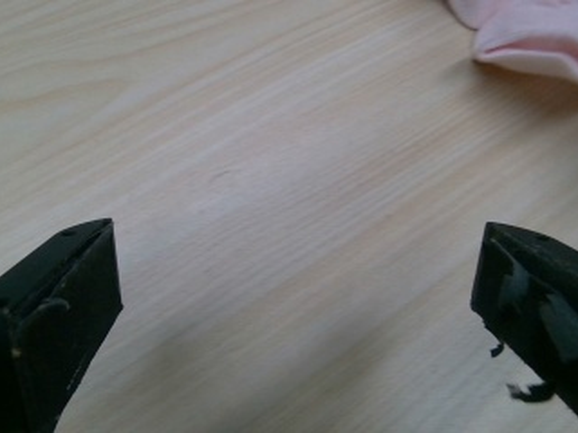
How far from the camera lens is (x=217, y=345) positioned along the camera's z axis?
118 millimetres

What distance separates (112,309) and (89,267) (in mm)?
15

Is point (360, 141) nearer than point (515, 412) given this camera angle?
No

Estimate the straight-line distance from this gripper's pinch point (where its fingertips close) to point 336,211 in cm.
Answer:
3.5

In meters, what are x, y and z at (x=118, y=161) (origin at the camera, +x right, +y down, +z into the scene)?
(-0.064, -0.021, 0.142)

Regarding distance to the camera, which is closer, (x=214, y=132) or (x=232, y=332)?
(x=232, y=332)

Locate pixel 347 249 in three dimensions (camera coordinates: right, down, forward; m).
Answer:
(0.020, 0.012, 0.137)

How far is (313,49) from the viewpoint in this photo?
17.9 cm

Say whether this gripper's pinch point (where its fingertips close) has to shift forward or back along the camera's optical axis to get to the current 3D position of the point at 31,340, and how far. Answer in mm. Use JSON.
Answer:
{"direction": "back", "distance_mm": 56}

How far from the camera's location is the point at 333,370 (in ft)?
0.39

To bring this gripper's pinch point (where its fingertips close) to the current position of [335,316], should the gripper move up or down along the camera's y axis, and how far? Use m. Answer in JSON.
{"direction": "down", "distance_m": 0.025}

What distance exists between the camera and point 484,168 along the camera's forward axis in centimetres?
16.1

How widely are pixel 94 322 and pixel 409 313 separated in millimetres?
95

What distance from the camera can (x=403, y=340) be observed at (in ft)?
0.41

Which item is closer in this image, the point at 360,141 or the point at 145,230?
the point at 145,230

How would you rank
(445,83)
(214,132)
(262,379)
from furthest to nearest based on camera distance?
(445,83) → (214,132) → (262,379)

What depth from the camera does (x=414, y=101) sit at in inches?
6.77

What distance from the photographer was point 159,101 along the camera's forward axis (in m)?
0.15

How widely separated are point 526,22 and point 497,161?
0.235 ft

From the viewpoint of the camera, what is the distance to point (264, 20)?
18.3 cm

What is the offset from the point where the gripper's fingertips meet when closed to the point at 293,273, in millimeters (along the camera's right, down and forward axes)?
(0, 11, 17)

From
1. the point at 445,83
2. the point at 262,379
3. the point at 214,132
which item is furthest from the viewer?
the point at 445,83

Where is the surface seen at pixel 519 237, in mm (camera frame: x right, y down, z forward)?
(47, 4, 84)

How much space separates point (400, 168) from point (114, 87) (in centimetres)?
11.9

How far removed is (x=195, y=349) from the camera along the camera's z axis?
117mm

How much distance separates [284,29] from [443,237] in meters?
0.12

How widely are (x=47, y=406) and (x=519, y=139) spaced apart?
18.4 centimetres
